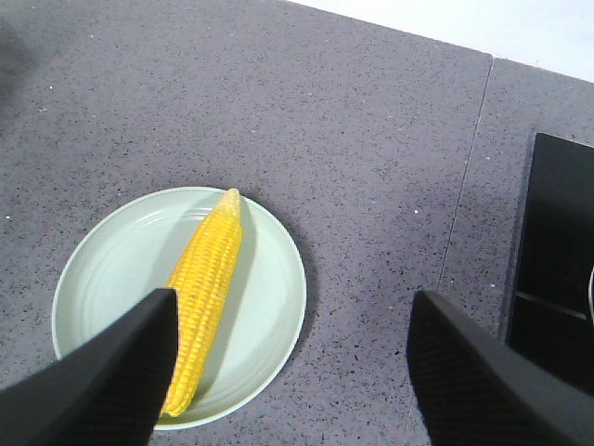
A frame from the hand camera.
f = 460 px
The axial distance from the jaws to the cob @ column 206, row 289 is 7.7 in.
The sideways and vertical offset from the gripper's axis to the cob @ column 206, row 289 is 2.6 in to the left and 4.2 in down.
